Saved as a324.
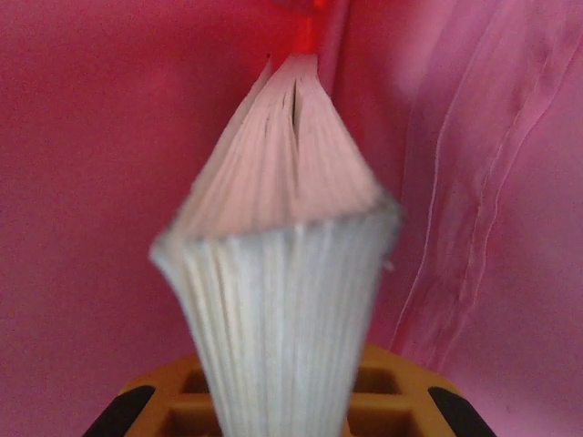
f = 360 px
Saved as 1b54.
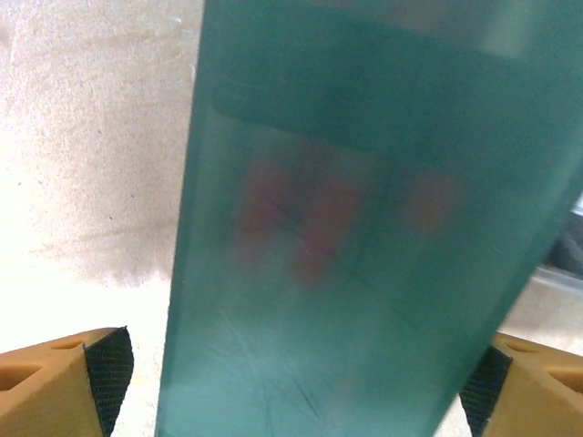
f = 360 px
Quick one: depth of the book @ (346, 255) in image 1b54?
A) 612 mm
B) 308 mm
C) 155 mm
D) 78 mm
D

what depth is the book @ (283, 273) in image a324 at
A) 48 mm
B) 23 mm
A

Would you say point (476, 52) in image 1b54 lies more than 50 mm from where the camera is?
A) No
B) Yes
B

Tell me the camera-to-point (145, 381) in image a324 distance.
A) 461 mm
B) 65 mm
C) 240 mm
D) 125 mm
B

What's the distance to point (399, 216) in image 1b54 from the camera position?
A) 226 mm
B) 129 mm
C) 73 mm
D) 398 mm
C

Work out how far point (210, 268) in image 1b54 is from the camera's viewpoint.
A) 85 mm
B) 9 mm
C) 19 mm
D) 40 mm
A

